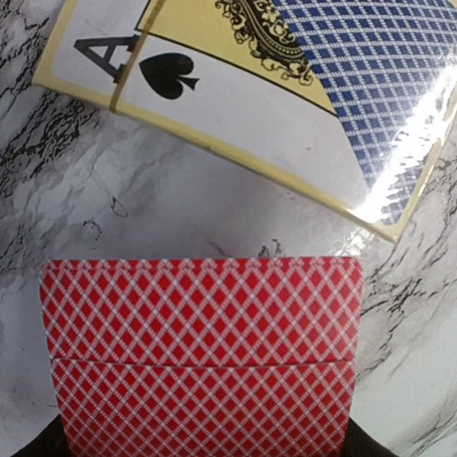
In this image, the top card at x=330, y=97 sits on the gripper's right.
Seen from the wrist camera, the top card at x=330, y=97 sits off the gripper axis vertically, at 8.8 centimeters up.
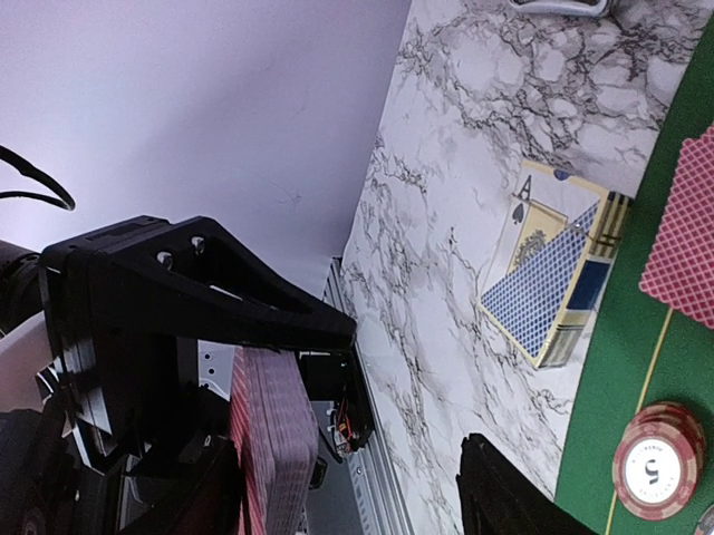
In this image, the red card at x=677, y=278 sits on the gripper's right.
Seen from the wrist camera, the red card at x=677, y=278 sits off the gripper axis vertically, at 3.8 centimeters up.
